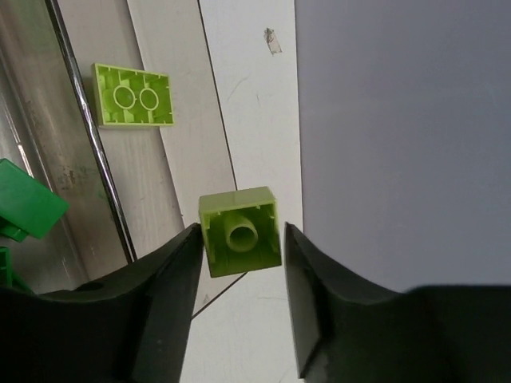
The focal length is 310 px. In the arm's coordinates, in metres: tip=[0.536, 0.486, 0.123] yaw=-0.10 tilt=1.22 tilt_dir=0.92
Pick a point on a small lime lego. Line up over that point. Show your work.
Small lime lego: pixel (240, 231)
Going straight down, the gripper lands at: (242, 230)
Gap right in the picture ~ -0.008 m
Gap up in the picture ~ 0.000 m
Picture right, in the arm's axes = (cos(yaw), sin(yaw)) = (cos(-0.10), sin(-0.10)) = (0.995, -0.100)
Picture up, in the arm's axes = (-sin(yaw), cos(yaw)) = (0.100, 0.995)
Move = gap right * picture right + gap up * picture up = -0.008 * (0.995, -0.100) + 0.000 * (0.100, 0.995) = (-0.008, 0.001) m
Target = tip + move = (0.536, 0.486) + (-0.008, 0.001) = (0.528, 0.487) m
Distance to move = sqrt((-0.008)**2 + 0.001**2) = 0.008 m
Lined up before moving (within 0.02 m)? 0.008 < 0.02, so yes
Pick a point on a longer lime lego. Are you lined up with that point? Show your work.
Longer lime lego: pixel (133, 95)
Going straight down, the gripper lands at: (242, 230)
Gap right in the picture ~ -0.017 m
Gap up in the picture ~ 0.075 m
Picture right, in the arm's axes = (cos(yaw), sin(yaw)) = (cos(-0.10), sin(-0.10)) = (0.995, -0.100)
Picture up, in the arm's axes = (-sin(yaw), cos(yaw)) = (0.100, 0.995)
Move = gap right * picture right + gap up * picture up = -0.017 * (0.995, -0.100) + 0.075 * (0.100, 0.995) = (-0.009, 0.076) m
Target = tip + move = (0.536, 0.486) + (-0.009, 0.076) = (0.527, 0.562) m
Distance to move = sqrt((-0.009)**2 + 0.076**2) = 0.077 m
Lined up (within 0.02 m)? 0.077 >= 0.02, so no
